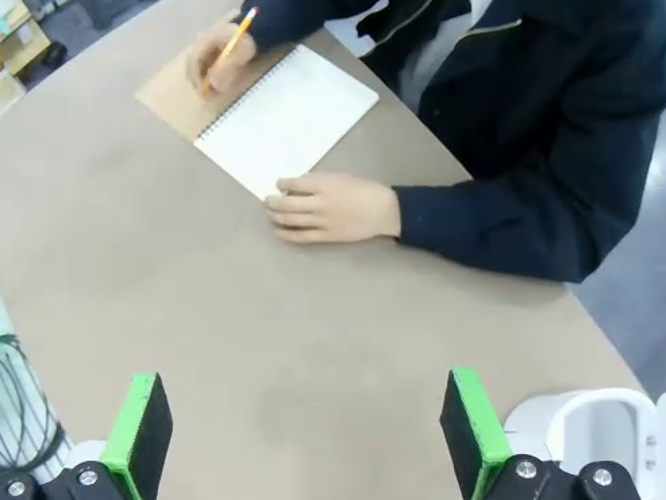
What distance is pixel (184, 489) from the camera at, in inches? 19.3 in, roughly.
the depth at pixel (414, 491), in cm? Estimated at 48.6 cm.
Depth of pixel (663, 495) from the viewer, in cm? Maybe 32.3 cm.
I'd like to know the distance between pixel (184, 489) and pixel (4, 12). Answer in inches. I'd say 73.8 in.
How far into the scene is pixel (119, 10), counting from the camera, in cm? The depth is 179.1 cm.
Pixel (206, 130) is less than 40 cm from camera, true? no
